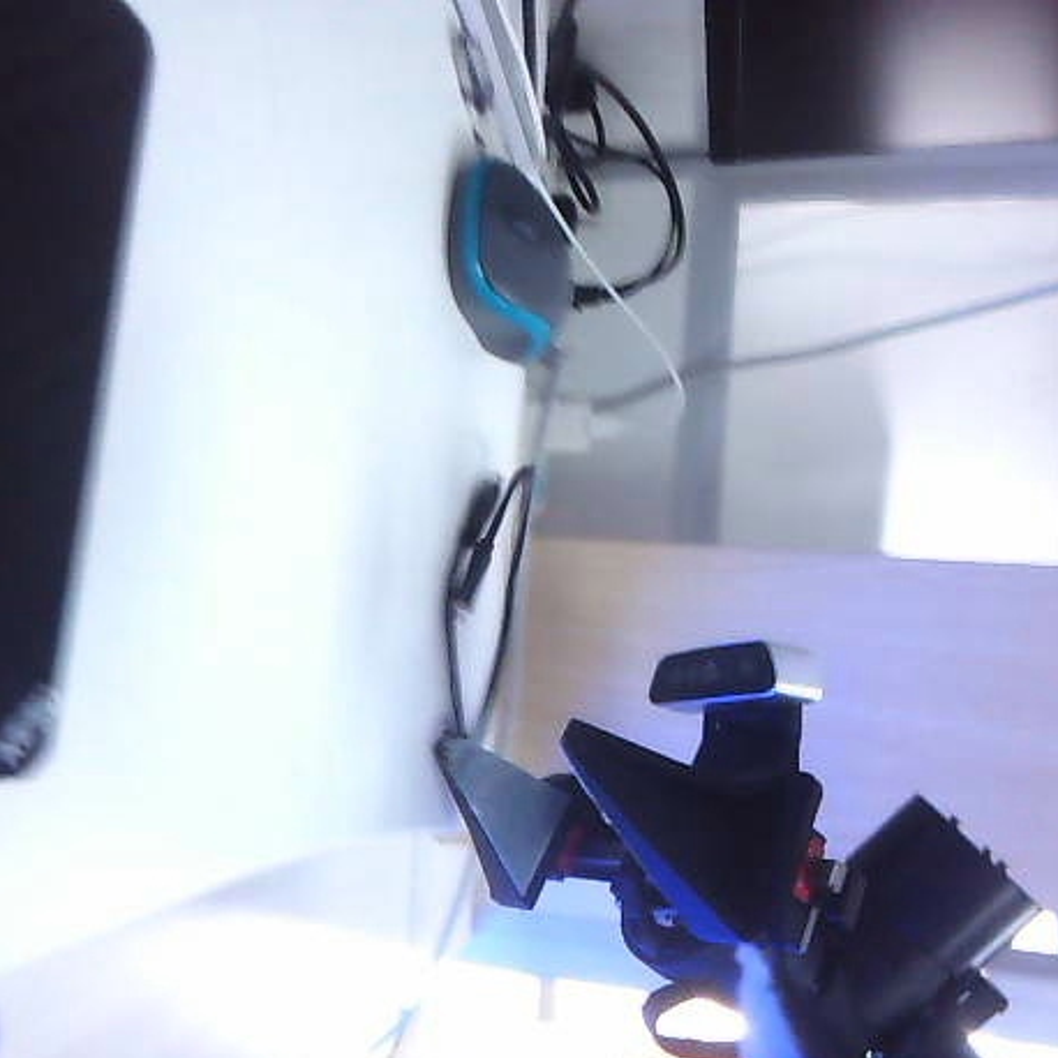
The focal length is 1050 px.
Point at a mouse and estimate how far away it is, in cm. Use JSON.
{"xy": [509, 243], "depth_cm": 41.8}
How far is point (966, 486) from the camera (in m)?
0.703
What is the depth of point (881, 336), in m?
0.727
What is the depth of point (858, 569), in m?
0.622
